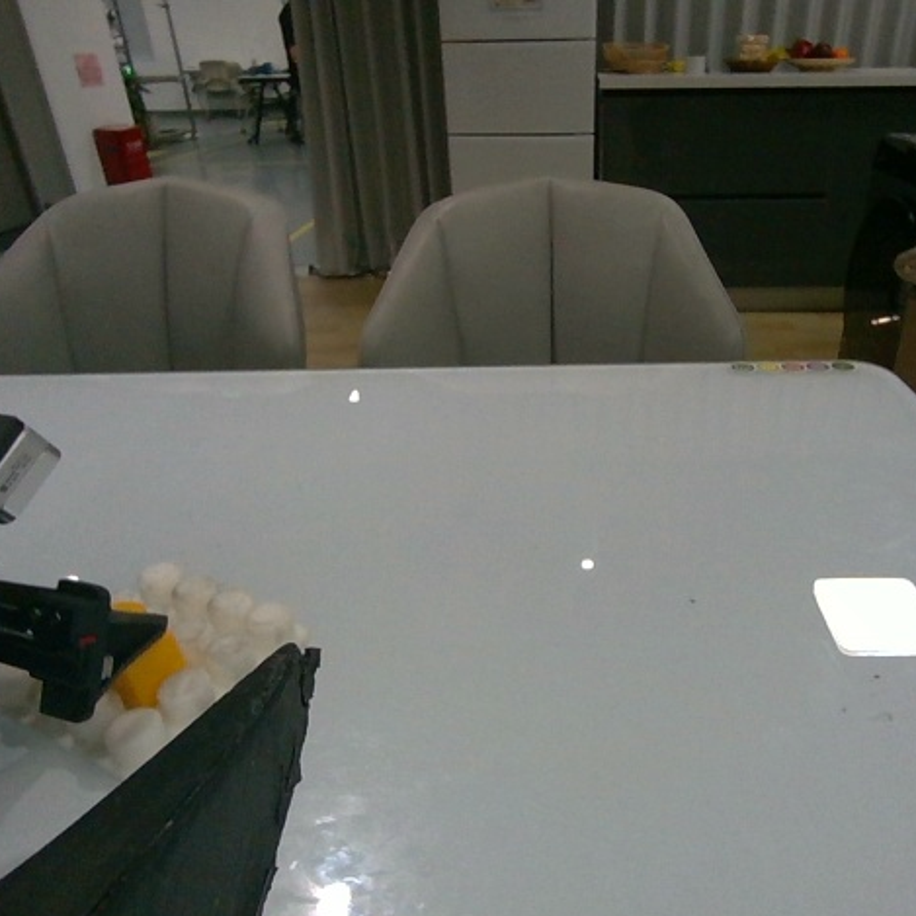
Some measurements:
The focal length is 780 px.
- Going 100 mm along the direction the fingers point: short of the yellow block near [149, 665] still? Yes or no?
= yes
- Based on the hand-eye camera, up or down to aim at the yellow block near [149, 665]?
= down
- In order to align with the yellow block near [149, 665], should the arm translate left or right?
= left
